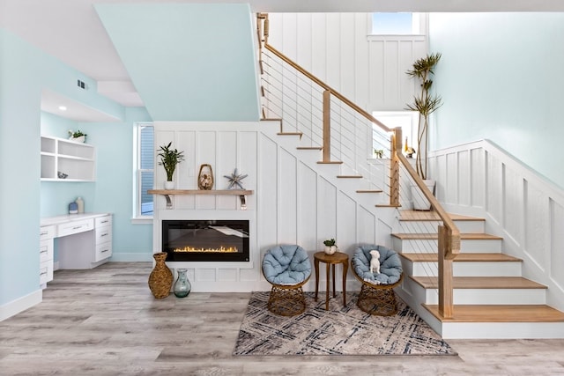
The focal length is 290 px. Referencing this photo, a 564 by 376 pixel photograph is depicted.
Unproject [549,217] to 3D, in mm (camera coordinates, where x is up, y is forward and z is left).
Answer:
(-287, 2861, -2635)

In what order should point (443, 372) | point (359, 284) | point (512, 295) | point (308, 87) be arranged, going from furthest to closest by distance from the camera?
point (308, 87)
point (359, 284)
point (512, 295)
point (443, 372)

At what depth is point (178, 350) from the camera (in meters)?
2.43

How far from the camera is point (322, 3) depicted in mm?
2578

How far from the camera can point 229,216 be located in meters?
3.87

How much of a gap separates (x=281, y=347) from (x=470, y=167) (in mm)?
3418

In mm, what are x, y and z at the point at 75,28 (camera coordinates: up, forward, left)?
(1670, 3041, 2164)

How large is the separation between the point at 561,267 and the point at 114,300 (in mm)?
4791

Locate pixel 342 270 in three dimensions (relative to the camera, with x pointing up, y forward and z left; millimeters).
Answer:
(-1086, 3809, -792)

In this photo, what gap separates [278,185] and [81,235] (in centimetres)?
351

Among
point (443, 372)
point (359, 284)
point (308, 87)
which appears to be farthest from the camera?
point (308, 87)

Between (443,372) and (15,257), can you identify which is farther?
(15,257)

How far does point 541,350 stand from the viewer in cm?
243

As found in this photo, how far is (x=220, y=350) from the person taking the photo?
2.44 meters

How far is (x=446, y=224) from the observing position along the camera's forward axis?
2.67 metres

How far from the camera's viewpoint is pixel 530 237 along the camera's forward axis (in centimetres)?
310

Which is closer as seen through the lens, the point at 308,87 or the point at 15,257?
the point at 15,257

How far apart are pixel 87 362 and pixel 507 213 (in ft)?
14.6

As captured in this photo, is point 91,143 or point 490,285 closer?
point 490,285

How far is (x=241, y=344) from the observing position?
2518mm

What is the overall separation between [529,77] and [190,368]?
14.3 feet

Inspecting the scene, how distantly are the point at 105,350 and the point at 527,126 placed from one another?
4.72m

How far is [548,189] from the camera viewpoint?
287 centimetres
